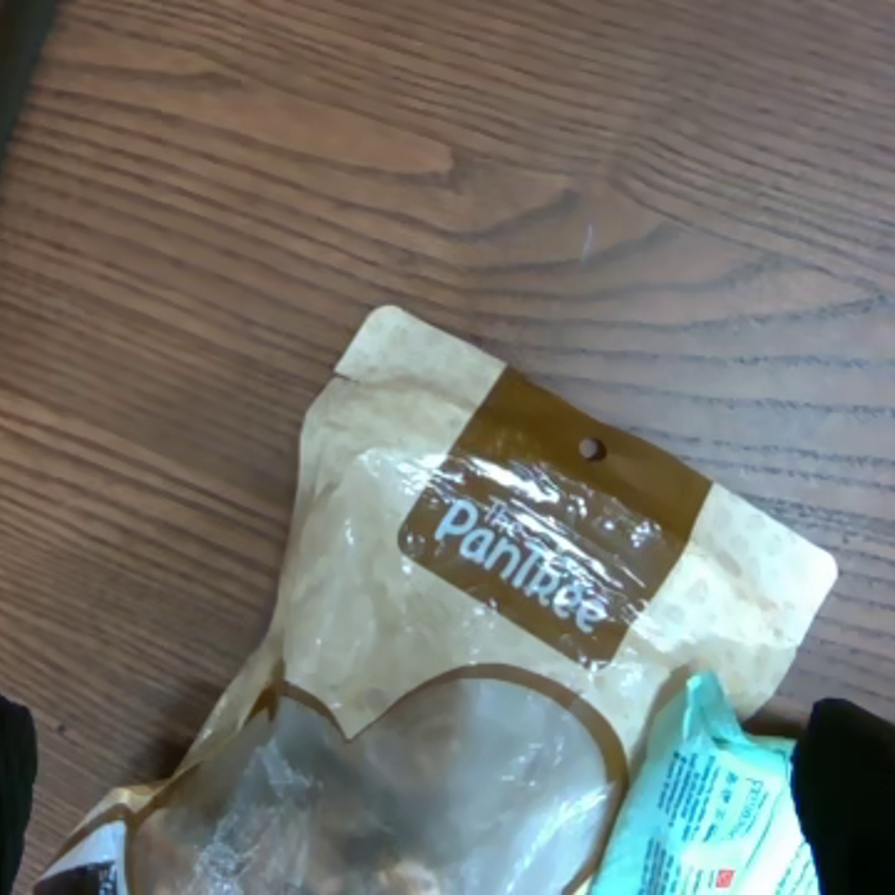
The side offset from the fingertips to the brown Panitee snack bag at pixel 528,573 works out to 3.5 cm right.
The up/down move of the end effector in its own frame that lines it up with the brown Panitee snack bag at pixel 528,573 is 5.7 cm down.
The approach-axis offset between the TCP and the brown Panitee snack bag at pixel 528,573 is 11.6 cm.
